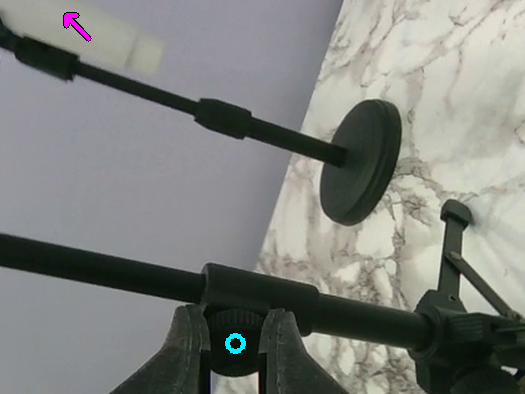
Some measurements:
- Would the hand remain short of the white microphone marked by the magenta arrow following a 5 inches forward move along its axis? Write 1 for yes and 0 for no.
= 1
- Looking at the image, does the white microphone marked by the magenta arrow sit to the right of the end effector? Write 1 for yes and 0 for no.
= 0
